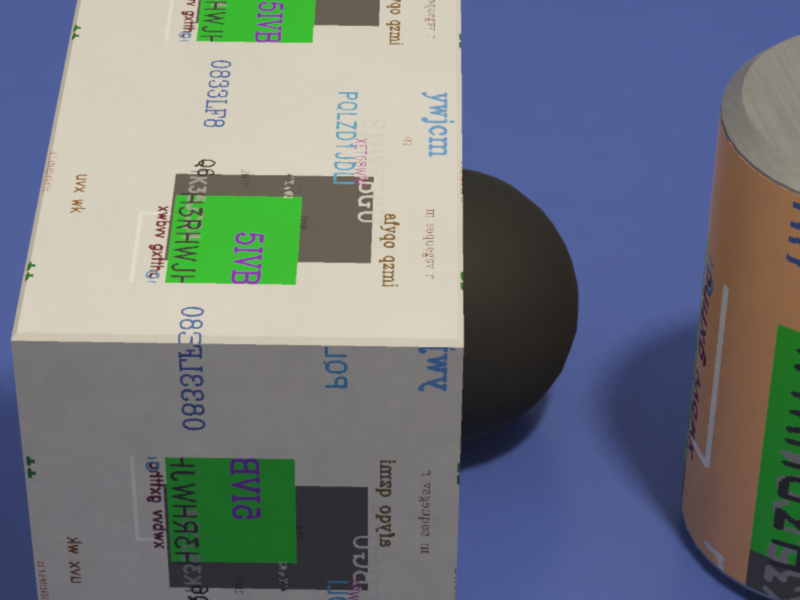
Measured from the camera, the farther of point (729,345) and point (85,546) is point (729,345).
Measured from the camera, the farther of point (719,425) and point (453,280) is point (719,425).
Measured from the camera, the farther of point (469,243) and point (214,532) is point (469,243).
